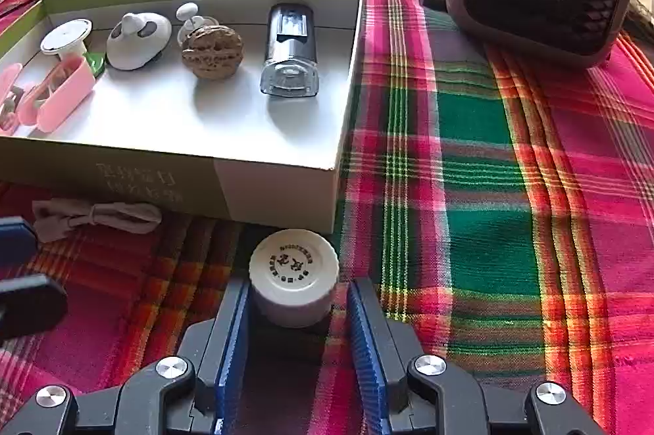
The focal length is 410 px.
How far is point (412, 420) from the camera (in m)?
0.068
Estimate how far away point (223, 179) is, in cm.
13.0
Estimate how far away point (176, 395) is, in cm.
7.3
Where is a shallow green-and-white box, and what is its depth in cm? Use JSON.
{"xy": [164, 137], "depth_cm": 18.2}
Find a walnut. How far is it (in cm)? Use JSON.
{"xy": [212, 54], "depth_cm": 19.0}
